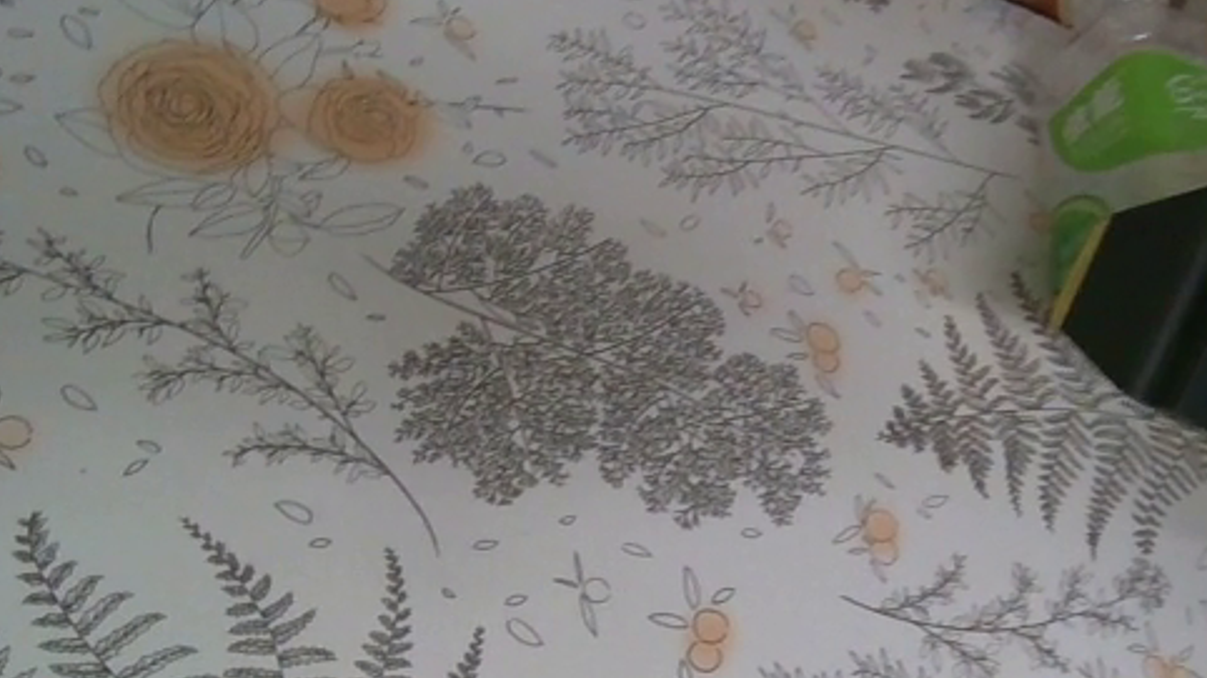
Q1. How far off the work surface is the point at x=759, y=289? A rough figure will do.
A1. 0 cm

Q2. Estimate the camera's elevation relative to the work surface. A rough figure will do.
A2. 24 cm

